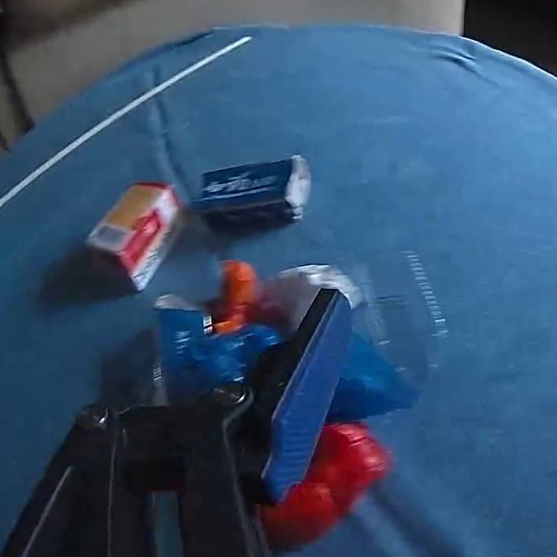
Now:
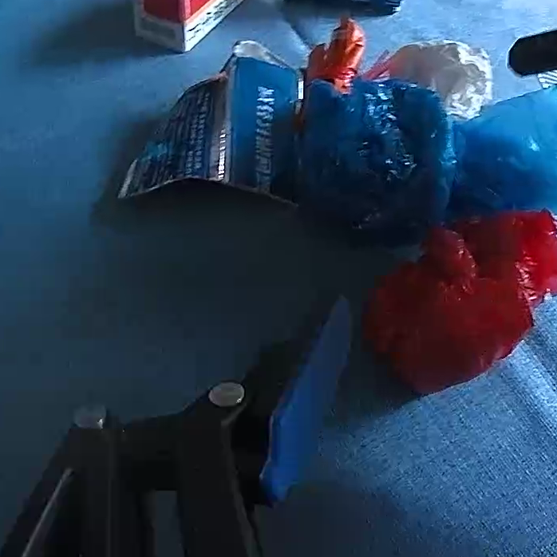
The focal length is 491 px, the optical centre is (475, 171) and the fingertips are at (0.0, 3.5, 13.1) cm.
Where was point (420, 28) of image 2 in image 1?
[314, 232]
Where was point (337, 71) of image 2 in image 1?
[229, 309]
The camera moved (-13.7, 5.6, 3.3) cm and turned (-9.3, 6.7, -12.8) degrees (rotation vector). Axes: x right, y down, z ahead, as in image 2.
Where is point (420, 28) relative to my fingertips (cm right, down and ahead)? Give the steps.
In image 1: (314, 232)
Lens distortion: small
Without the rotation = (314, 232) rotated by (9.3, -6.7, 12.8) degrees = (247, 108)
Shift in x = 247 - 420 = -173 px
Pixels from centre = 247 - 475 = -228 px
Depth = (focal length * move right - pixels from centre * move ahead) / shift = (491 * (-13.7) - (-228) * 3.3) / (-173) = (-6726.7 - (-752.4)) / (-173) = -5974.3 / (-173) = 34.5 cm
Right of the camera ~ -4.0 cm
Down from the camera ~ -10.5 cm
From the fingertips = (right, down, depth) - fingertips = (-4.0, -10.5, 34.5) - (0.0, 3.5, 13.1) = (-4.0, -14.0, 21.4) cm
If I closed now, would that point be between the fingertips? no
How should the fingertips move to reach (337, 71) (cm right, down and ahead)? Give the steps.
In image 1: (229, 309)
Lens distortion: too large to triangulate
Depth ~ 24.3 cm
Right of the camera ~ -7.1 cm
Down from the camera ~ -5.2 cm
From the fingertips = (right, down, depth) - fingertips = (-7.1, -5.2, 24.3) - (0.0, 3.5, 13.1) = (-7.1, -8.7, 11.2) cm
If I closed now, would that point be between the fingertips? no
